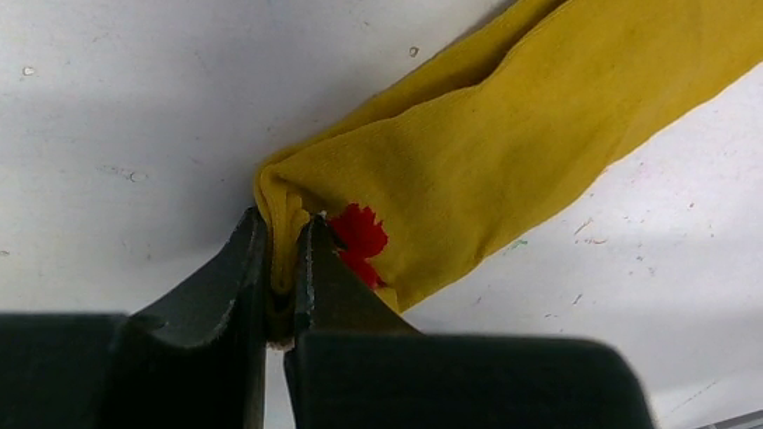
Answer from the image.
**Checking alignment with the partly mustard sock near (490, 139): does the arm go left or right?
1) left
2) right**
2

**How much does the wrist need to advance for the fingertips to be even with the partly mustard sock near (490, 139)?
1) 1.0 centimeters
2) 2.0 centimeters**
2

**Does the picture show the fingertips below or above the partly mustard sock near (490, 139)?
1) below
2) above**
1

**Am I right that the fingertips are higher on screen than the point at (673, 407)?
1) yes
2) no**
1

